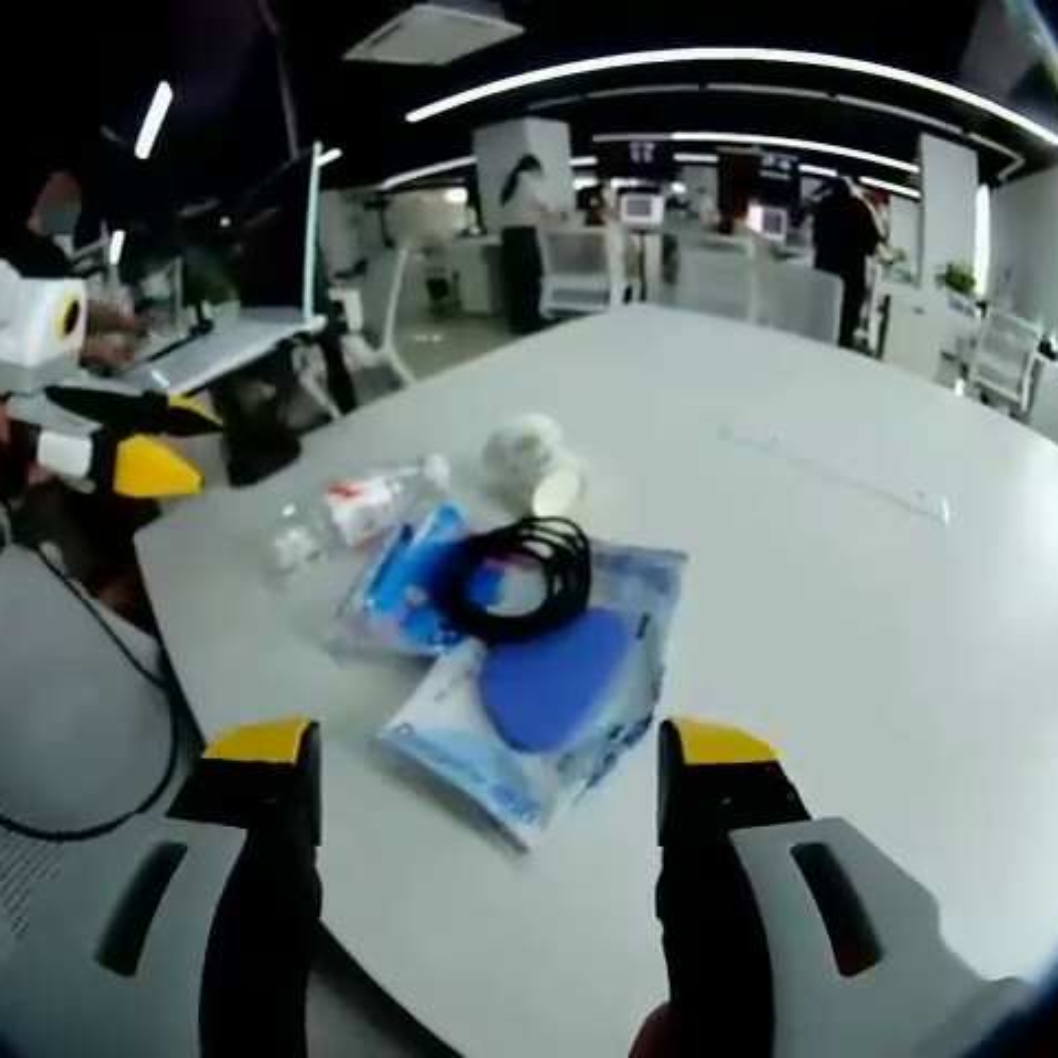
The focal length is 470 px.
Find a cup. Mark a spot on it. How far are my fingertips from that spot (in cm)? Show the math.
Where the fingertips would meet: pixel (514, 705), depth: about 12.8 cm
Cup: pixel (527, 457), depth: about 38.2 cm
Forward = object depth - fingertip depth = 38.2 - 12.8 = 25.4 cm
Right of the fingertips: about 3.2 cm
Down from the fingertips: about -10.3 cm
Straight-line distance = sqrt(forward^2 + right^2 + down^2) = sqrt(25.4^2 + 3.2^2 + (-10.3)^2) = 27.6 cm
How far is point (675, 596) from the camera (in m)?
0.285
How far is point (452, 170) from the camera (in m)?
3.850
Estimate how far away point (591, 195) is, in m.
2.270
